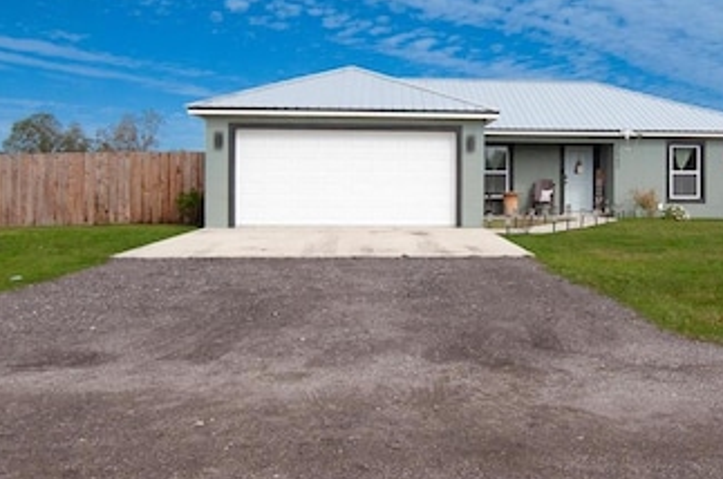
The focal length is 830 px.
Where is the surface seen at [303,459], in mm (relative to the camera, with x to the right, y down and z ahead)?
(-274, 1088, 4275)

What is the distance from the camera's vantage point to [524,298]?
9.31m

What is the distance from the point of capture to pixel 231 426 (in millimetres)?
4919

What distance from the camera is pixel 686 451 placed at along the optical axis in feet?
13.8

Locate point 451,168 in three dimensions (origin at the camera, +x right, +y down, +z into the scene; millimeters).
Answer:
(2017, -1581, 18406)

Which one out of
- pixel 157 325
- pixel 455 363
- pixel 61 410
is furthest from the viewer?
pixel 157 325

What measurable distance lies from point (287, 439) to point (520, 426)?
130 cm

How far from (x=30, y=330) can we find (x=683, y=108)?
2068cm

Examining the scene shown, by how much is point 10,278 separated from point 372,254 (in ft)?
16.6

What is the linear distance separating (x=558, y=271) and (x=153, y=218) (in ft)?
44.6

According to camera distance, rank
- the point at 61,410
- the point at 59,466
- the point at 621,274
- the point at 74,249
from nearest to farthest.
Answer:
1. the point at 59,466
2. the point at 61,410
3. the point at 621,274
4. the point at 74,249

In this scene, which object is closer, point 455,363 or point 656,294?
point 455,363

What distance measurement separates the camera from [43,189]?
72.2 feet

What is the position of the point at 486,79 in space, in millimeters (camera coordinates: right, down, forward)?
(4260, -5432, 27626)

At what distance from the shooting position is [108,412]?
530 centimetres

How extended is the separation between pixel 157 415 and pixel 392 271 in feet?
21.4

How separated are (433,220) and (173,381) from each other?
12.8m

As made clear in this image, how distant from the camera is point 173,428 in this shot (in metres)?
4.91

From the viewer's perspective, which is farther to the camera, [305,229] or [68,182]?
[68,182]

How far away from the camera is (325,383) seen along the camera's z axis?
590cm

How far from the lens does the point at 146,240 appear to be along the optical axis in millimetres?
16615

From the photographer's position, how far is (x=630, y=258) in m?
12.7

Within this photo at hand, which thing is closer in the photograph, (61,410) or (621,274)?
(61,410)
